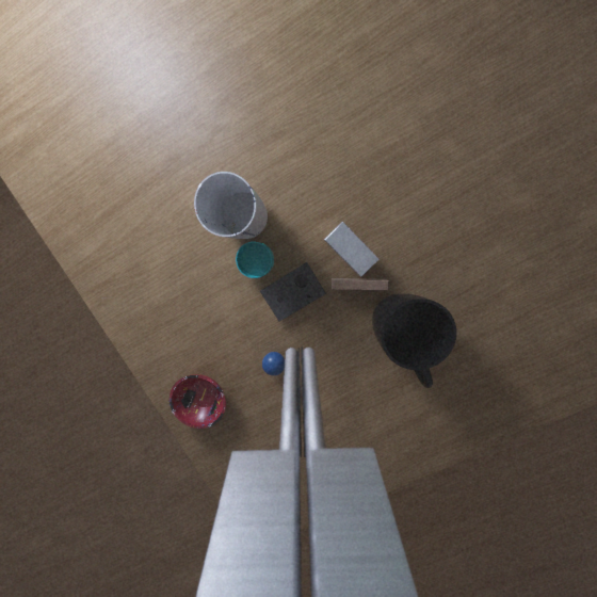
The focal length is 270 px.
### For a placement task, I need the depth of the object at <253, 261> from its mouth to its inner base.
2 cm

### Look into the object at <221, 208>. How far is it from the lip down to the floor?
8 cm

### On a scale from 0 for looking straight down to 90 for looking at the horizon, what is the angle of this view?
10°

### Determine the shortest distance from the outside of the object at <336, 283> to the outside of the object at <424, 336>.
1 cm

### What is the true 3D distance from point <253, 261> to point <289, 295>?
7 cm

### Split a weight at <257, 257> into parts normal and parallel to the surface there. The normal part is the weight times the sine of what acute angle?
90°

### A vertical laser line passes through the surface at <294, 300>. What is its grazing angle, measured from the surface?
90°

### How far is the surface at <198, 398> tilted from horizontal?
1°

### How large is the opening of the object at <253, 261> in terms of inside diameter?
5 cm

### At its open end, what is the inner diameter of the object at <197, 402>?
8 cm

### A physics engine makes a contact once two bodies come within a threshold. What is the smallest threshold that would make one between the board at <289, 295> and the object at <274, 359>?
5 cm

